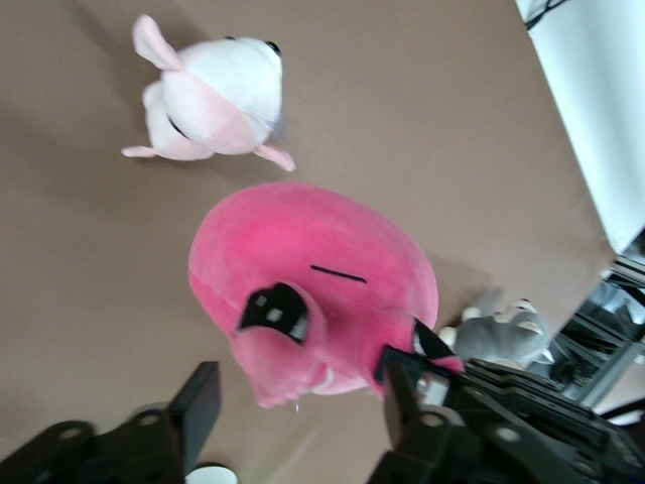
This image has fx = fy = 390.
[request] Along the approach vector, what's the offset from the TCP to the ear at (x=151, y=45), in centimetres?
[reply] approximately 15.7 cm
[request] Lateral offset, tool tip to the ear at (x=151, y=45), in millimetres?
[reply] left: 126 mm
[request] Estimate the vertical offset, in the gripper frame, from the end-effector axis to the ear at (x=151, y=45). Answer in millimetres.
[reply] up: 206 mm
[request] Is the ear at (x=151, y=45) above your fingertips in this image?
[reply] yes
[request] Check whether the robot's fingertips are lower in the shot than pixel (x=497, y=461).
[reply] no
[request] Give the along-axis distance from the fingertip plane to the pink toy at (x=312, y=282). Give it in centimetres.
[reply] approximately 8.3 cm
